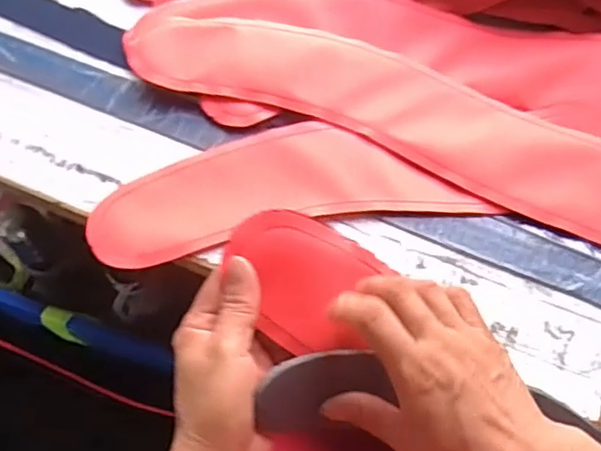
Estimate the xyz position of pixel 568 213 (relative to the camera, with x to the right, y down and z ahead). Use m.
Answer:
(0.212, -0.008, 0.479)

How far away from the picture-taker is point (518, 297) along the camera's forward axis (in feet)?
1.507

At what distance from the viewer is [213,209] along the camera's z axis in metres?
0.495

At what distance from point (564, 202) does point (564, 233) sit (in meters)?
0.025

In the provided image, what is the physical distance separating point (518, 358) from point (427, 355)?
0.150 metres

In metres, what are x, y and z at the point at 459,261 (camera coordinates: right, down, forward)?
(0.125, 0.028, 0.474)

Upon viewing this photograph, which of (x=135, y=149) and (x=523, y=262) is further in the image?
(x=135, y=149)

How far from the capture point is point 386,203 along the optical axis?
494 mm

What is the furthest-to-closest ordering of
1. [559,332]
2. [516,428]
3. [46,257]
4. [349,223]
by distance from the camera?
[46,257], [349,223], [559,332], [516,428]

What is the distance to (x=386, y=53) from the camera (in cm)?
53.7

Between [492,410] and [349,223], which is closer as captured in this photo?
[492,410]

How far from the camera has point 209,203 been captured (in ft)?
1.627

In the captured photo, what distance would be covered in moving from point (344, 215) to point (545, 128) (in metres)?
0.184

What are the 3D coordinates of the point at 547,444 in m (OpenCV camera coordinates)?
(0.129, 0.114, 0.310)

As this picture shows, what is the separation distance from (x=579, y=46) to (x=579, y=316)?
24.9 cm

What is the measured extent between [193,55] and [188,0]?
0.071m

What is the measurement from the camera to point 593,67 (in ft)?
1.740

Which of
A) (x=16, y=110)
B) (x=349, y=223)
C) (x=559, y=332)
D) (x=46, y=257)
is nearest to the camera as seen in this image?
(x=559, y=332)

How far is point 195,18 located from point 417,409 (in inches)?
15.58

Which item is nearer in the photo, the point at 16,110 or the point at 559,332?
the point at 559,332

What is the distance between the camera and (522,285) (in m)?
0.463

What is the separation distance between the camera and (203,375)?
340 mm

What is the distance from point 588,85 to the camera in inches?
20.56
